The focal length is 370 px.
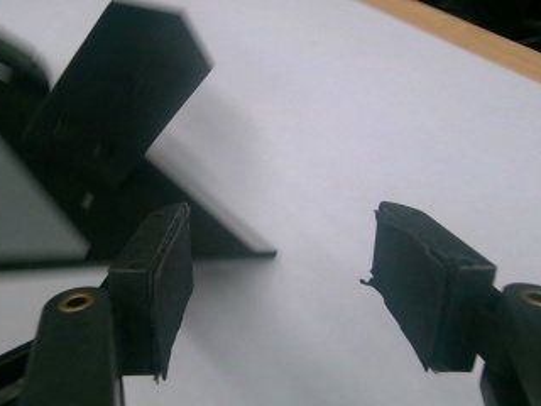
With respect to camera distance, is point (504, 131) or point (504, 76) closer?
point (504, 131)

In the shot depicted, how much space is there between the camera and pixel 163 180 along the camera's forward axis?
221 mm

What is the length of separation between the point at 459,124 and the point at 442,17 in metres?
0.20

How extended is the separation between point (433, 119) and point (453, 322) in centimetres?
26.3

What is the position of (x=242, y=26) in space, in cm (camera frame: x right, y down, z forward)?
(-2.9, -17.9, 37.0)

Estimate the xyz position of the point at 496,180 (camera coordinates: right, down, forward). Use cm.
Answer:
(15.7, -1.6, 26.3)

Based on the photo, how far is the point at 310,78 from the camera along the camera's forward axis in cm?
32.2

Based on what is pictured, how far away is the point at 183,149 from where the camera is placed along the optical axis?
26.4cm

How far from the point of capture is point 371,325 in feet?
0.64

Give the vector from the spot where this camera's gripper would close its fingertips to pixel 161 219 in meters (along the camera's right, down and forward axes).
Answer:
(-0.028, -0.003, -0.029)

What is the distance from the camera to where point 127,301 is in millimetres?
65

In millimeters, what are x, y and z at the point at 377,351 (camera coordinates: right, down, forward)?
(54, 75, 188)

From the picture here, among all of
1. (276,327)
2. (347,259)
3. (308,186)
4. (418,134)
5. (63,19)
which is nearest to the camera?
(276,327)

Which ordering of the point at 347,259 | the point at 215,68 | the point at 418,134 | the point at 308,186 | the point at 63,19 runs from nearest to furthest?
the point at 347,259 → the point at 308,186 → the point at 418,134 → the point at 215,68 → the point at 63,19

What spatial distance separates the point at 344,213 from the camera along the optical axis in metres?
0.24

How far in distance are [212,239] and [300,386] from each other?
83mm

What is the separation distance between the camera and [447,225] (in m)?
0.24

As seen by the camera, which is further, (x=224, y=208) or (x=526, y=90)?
(x=526, y=90)

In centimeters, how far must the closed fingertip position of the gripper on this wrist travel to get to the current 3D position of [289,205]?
12.7

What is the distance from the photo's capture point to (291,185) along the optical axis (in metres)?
0.25

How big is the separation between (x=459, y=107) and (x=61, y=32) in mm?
372

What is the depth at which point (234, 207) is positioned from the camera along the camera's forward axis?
0.773 feet

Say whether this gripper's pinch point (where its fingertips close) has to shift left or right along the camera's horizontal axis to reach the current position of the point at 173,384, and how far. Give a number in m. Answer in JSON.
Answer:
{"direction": "left", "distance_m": 0.049}

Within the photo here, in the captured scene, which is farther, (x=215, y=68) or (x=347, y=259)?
(x=215, y=68)

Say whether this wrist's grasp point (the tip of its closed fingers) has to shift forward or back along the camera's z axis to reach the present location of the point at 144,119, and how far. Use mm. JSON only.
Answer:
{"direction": "forward", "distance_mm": 64}

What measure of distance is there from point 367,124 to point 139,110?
181mm

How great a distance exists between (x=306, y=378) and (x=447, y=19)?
0.42 m
